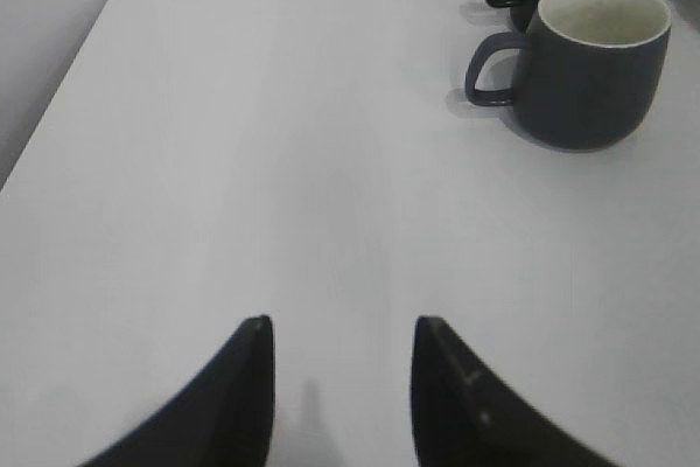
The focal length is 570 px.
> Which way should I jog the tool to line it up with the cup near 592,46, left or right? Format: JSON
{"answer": "right"}
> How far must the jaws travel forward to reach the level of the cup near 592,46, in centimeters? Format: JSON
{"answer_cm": 24.6}
